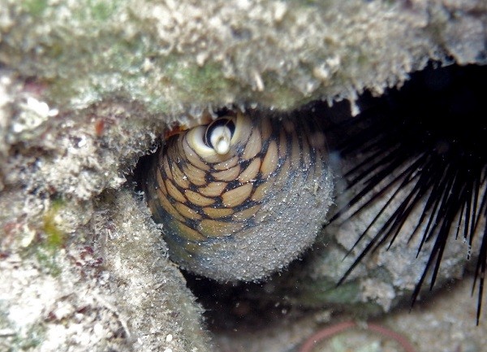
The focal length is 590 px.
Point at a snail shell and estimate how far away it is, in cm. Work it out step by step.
Position in the image: (239, 194)
Edge pixels: (157, 222), (327, 165)
Apparent size = √((327 − 157)² + (222 − 165)²) = 179 px
True size ≈ 4.8 cm
Depth = focal length × true size / apparent size = 590 × 4.8 / 179 = 15.8 cm
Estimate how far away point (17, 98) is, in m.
0.110
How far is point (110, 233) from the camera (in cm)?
13.6
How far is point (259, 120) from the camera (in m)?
0.145
